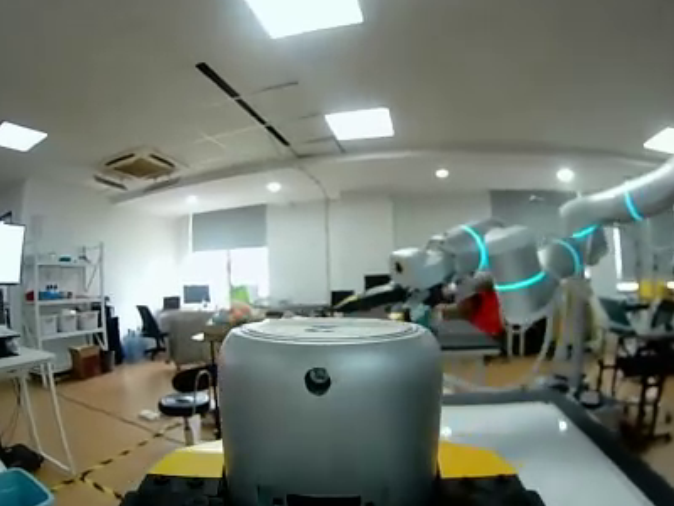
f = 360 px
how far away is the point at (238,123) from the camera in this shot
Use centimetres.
Roughly 323.2 centimetres from the viewpoint.
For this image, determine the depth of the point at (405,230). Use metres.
Somewhere near 4.986 metres.
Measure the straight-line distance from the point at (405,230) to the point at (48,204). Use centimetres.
Close to 502.9 centimetres.
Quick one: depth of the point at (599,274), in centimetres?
421.2 centimetres or so.
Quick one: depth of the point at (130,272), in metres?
The point at (130,272) sits about 4.895 metres away.
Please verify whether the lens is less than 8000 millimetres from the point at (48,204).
Yes.
